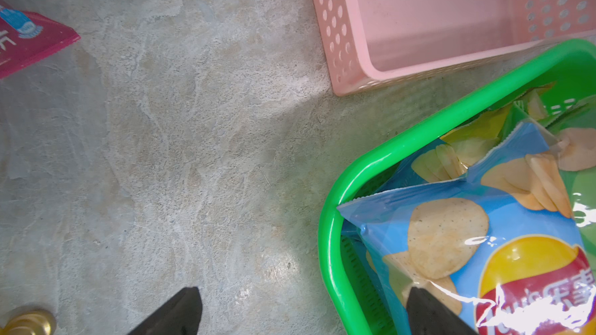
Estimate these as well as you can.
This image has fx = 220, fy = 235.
the pink basket at column 415, row 17 ahead of fingertips along the tool axis = 262 mm
lateral gap from the gripper to the pink basket at column 415, row 17 = Right by 135 mm
Vertical direction from the gripper axis to the pink basket at column 415, row 17 in wrist view = Up
